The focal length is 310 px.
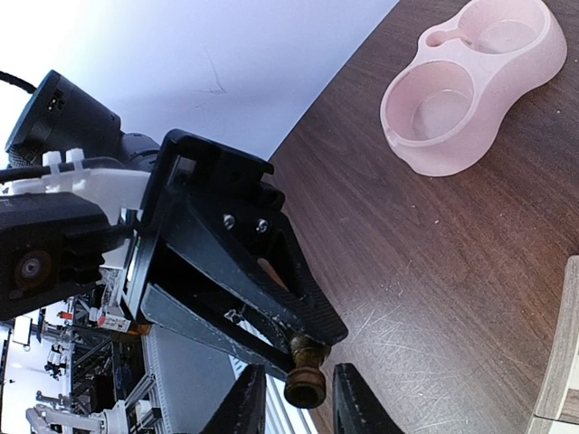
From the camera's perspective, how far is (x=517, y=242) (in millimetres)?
253

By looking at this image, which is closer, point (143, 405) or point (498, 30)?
point (498, 30)

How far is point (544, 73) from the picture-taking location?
0.825 ft

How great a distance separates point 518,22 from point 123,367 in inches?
145.52

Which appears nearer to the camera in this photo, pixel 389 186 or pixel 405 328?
pixel 405 328

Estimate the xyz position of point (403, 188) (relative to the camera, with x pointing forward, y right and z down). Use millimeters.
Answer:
(377, 141, -34)

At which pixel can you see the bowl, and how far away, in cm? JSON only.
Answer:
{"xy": [443, 163], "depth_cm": 32.1}

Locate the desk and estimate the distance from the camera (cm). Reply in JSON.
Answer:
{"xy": [399, 334], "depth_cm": 31.7}

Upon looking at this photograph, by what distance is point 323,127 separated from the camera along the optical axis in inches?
21.15

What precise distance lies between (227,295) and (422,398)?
0.875ft

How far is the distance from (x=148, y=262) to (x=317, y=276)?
13.28 inches

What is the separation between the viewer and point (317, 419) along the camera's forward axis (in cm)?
34.7

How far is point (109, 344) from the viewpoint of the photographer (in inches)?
110.75

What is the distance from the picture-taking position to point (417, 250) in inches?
13.31

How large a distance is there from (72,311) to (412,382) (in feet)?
12.750

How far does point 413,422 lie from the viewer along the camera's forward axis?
0.263 meters

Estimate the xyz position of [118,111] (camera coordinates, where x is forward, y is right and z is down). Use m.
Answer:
(0.516, -0.348, -0.204)

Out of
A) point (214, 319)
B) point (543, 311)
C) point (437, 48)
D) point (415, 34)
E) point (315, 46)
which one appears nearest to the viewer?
point (214, 319)

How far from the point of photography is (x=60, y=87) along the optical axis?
5.07 inches
